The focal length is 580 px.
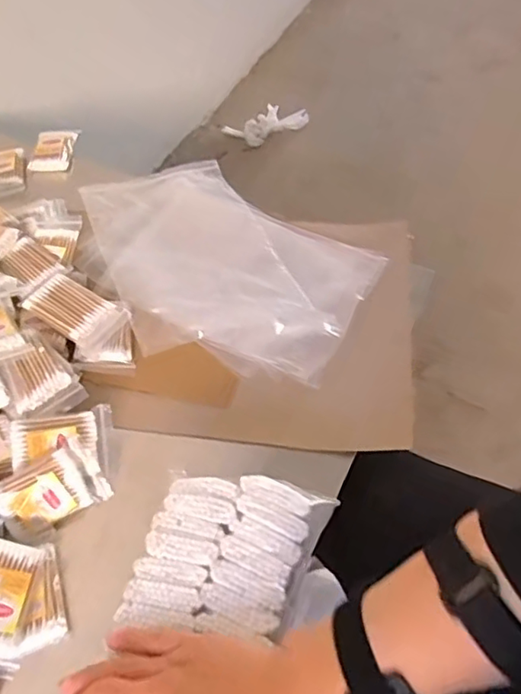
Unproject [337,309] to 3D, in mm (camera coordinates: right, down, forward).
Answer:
(82, -42, 630)

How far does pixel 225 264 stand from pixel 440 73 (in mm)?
1439

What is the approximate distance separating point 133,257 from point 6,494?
0.970 ft

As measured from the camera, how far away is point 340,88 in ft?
5.707

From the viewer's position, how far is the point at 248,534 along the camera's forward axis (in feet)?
1.428

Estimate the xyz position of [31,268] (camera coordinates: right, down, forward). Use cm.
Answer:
(-26.0, -9.0, 64.1)

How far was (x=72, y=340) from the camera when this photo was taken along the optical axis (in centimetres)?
58.4

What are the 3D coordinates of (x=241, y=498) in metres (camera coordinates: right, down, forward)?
(-0.016, 0.114, 0.451)

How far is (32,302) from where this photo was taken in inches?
23.08

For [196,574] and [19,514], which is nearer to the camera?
[196,574]

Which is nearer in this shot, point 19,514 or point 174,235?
point 19,514

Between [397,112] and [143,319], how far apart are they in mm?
1358

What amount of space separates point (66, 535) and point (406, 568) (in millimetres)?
326

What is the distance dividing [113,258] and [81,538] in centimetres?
31.3

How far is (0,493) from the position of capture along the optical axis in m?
0.497

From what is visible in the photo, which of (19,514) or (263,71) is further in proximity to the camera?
(263,71)

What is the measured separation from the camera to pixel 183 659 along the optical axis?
373mm

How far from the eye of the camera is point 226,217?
2.353ft

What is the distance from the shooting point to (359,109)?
166.8 cm

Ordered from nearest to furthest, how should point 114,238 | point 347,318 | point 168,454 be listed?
point 168,454 < point 347,318 < point 114,238

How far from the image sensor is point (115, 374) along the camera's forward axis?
599 millimetres

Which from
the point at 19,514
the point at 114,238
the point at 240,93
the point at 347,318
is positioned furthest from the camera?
the point at 240,93

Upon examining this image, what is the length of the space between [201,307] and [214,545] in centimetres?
27.8
